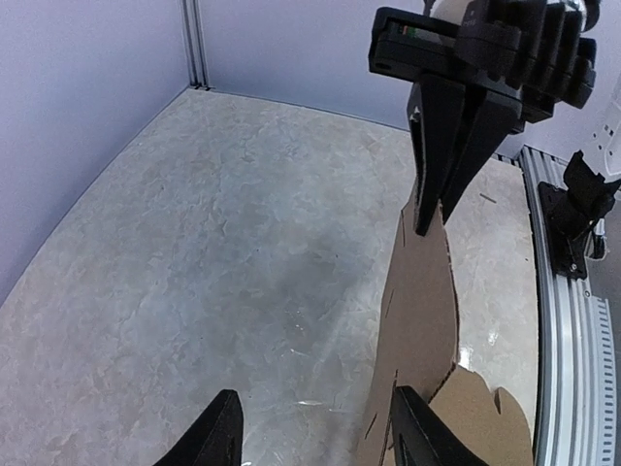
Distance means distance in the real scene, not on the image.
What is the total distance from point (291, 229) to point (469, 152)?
32.4 centimetres

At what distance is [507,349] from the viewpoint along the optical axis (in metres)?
0.354

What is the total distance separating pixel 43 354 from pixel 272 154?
0.445 metres

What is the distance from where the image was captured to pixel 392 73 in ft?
0.500

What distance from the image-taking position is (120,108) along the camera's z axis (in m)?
0.524

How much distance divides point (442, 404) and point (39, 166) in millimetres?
609

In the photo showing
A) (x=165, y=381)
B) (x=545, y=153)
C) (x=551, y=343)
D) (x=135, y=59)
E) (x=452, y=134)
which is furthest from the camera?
(x=545, y=153)

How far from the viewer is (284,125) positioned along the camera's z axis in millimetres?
587

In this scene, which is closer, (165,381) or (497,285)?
(165,381)

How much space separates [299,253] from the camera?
42.6cm

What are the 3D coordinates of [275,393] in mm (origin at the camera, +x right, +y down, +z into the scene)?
(-37, 162, 321)

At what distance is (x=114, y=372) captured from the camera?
1.038ft

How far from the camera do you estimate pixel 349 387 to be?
0.328 m

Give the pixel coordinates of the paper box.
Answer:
(417,311)

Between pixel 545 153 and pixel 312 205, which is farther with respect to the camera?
pixel 545 153

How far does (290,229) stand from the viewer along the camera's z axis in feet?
1.468

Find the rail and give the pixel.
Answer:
(572, 321)

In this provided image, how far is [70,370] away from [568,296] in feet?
2.176

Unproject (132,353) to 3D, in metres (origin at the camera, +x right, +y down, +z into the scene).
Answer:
(-0.201, 0.134, 0.333)
